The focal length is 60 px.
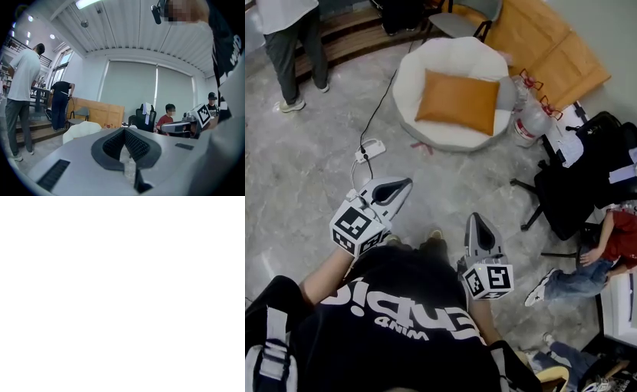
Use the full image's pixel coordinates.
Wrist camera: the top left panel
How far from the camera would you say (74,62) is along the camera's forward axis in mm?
2066

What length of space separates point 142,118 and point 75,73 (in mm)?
3019

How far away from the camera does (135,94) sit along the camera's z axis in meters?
1.729

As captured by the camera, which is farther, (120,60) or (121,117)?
(120,60)

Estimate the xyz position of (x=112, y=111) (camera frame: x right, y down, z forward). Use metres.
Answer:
(-0.277, 0.364, 1.517)

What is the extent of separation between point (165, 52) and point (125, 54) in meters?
1.350

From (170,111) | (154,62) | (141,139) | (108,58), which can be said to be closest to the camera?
(141,139)

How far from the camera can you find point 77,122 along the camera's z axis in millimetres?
1109

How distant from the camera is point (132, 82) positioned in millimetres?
1771

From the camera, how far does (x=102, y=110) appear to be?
1.551 metres

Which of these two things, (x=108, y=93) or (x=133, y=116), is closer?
(x=133, y=116)

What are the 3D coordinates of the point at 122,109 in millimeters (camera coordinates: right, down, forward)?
(-8, 295, 1500)

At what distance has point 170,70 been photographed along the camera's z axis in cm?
166.2

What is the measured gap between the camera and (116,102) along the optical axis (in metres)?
1.761

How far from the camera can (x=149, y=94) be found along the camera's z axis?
5.539 ft

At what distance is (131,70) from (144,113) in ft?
4.671

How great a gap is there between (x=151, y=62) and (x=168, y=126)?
7.227 feet

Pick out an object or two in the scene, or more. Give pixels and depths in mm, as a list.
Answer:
- white hump [81,130]: 902 mm
